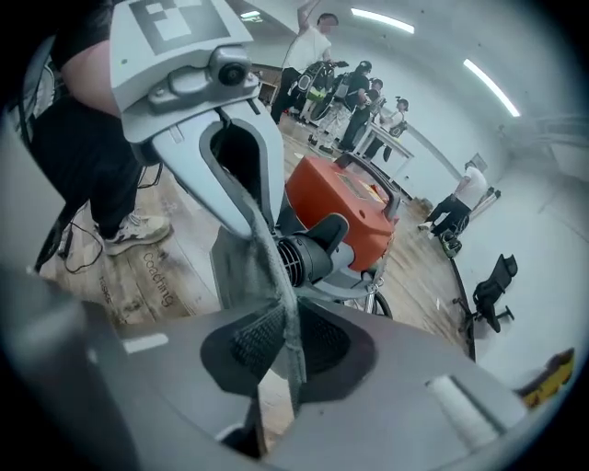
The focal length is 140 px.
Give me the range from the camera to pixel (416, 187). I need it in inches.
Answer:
Approximately 118.7 in
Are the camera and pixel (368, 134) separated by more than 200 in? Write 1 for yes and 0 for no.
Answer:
0
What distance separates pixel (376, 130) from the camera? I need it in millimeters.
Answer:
Approximately 1651 mm
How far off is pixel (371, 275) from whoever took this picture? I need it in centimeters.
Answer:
Approximately 21.4 cm
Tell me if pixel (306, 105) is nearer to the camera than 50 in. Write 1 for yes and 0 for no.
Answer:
0
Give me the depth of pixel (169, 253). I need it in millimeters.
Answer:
Approximately 386 mm
